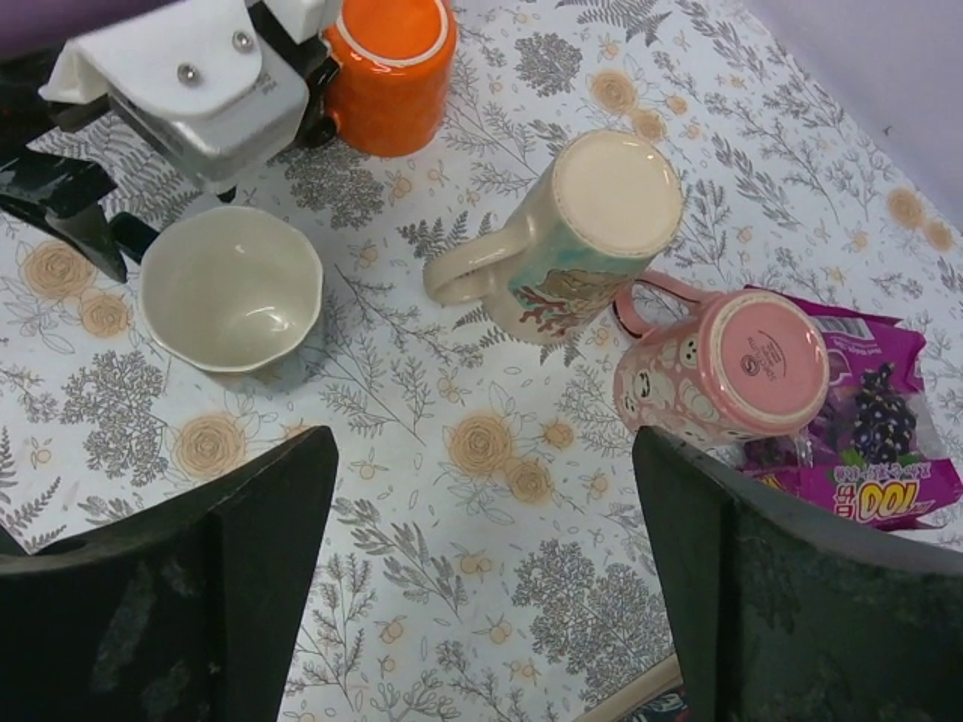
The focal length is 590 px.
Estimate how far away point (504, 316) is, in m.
0.407
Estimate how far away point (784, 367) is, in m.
0.332
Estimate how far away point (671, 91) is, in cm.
50.2
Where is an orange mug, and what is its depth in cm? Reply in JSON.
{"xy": [393, 45], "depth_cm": 35.7}
